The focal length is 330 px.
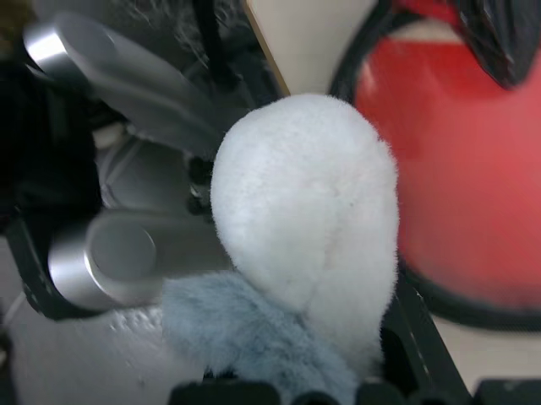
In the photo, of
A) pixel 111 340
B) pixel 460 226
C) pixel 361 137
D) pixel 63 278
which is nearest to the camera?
pixel 361 137

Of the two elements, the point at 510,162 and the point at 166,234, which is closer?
the point at 510,162

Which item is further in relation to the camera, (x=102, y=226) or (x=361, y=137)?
(x=102, y=226)

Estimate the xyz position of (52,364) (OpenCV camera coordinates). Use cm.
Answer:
(-66.7, 50.3, 102.9)

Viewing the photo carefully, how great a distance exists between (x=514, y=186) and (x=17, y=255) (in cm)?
35.6

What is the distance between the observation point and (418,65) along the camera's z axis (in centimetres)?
19.0

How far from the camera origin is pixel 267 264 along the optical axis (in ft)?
0.207

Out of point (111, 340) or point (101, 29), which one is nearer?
point (101, 29)

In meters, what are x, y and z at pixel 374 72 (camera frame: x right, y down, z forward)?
(0.062, -0.076, 0.190)

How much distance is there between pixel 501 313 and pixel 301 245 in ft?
0.513

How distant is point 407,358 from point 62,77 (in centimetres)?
38.0

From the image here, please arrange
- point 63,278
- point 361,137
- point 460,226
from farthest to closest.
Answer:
point 63,278 > point 460,226 > point 361,137

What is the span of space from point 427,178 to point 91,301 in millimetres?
270

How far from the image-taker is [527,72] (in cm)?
17.6

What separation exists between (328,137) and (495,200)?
15.9 cm

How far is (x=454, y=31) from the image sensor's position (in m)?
0.184

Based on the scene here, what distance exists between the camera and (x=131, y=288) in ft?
0.955

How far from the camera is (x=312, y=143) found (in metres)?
0.066

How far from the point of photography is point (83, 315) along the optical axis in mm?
286

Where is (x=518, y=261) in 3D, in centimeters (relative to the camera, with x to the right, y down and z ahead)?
(13.0, 3.0, 17.0)

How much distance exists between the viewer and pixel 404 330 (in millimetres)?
64

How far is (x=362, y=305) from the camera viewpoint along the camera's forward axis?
0.064m
